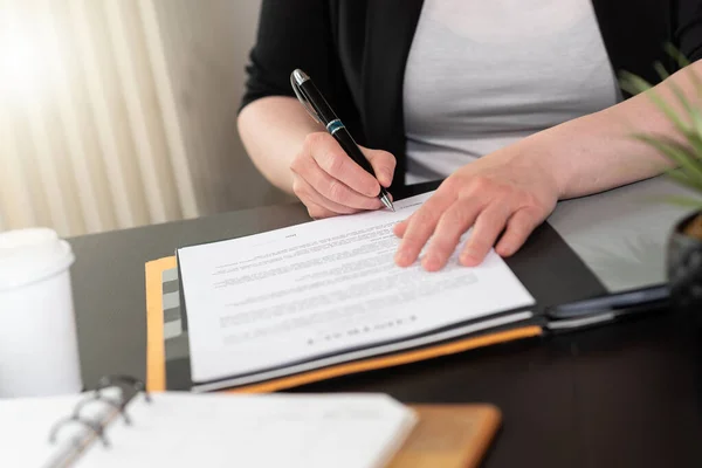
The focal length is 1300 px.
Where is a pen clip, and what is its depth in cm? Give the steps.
Location: (301, 94)
Edge pixels: (294, 70), (319, 123)
Size in pixels = sqrt((319 - 294)^2 + (123 - 70)^2) = 59 px
Actual size: about 4.4 cm
Distance = focal length * actual size / size in pixels = 1300 * 4.4 / 59 = 96.9 cm
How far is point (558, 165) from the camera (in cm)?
87.9
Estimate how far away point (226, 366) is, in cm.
72.1
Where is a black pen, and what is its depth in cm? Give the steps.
Location: (331, 124)
Edge pixels: (293, 71), (393, 211)
Size in pixels = sqrt((393 - 293)^2 + (211 - 71)^2) = 172 px
Actual size: about 12.9 cm
Distance = focal length * actual size / size in pixels = 1300 * 12.9 / 172 = 97.5 cm
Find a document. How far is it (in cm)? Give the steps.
Location: (329, 296)
Edge pixels: (188, 307), (518, 282)
Size in pixels = sqrt((518 - 188)^2 + (307 - 282)^2) = 331 px
Actual size: about 19.5 cm
Distance = focal length * actual size / size in pixels = 1300 * 19.5 / 331 = 76.6 cm
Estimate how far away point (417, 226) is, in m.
0.82
